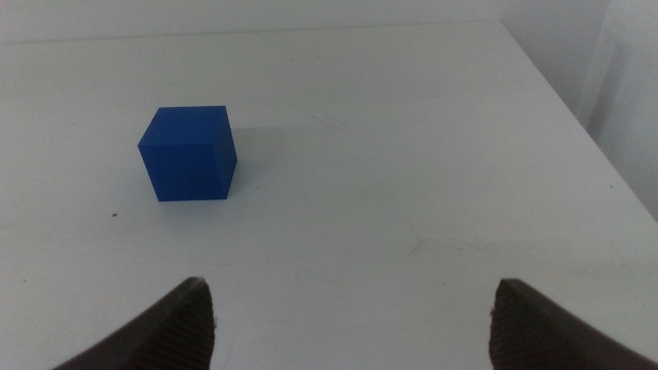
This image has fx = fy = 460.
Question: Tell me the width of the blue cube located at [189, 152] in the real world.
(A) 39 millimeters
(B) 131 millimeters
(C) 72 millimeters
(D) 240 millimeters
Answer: (C) 72 millimeters

